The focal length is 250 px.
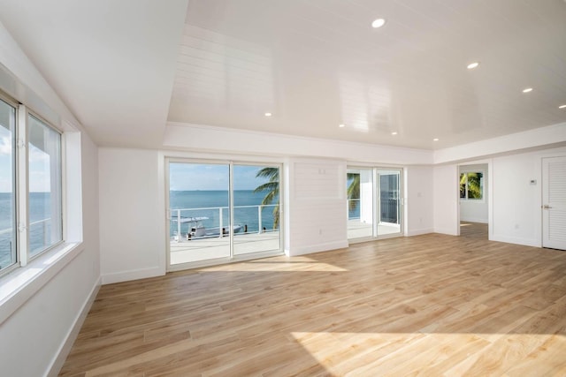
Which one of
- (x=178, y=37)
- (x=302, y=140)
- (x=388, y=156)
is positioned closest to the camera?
(x=178, y=37)

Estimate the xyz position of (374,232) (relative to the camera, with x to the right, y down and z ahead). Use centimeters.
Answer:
(250, 121, 669)

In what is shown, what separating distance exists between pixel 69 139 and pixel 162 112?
3.89 feet

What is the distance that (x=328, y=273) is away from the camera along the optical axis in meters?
4.04

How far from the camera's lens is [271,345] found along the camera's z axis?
7.13 feet

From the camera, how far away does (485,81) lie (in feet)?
8.77

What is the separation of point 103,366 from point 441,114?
16.2ft

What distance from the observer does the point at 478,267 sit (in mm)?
4180

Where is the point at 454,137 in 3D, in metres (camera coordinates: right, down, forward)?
(3.64, -1.09, 5.23)

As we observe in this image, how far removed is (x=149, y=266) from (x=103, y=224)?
37.1 inches

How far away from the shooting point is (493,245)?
18.9ft

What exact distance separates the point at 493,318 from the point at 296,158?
3866 mm

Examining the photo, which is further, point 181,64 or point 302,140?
point 302,140

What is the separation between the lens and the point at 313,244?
5.43 m

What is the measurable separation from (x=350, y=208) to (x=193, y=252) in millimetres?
3990

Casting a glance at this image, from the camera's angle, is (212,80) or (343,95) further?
(343,95)

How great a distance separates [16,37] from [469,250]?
7147 mm

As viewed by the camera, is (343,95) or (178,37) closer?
(178,37)

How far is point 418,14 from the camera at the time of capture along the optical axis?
162cm

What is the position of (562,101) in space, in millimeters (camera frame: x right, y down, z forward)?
(3760, -1176, 3297)

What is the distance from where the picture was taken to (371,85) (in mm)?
2693

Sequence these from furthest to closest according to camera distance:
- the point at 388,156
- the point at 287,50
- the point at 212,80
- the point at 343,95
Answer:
1. the point at 388,156
2. the point at 343,95
3. the point at 212,80
4. the point at 287,50

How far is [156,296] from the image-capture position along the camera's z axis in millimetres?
3230
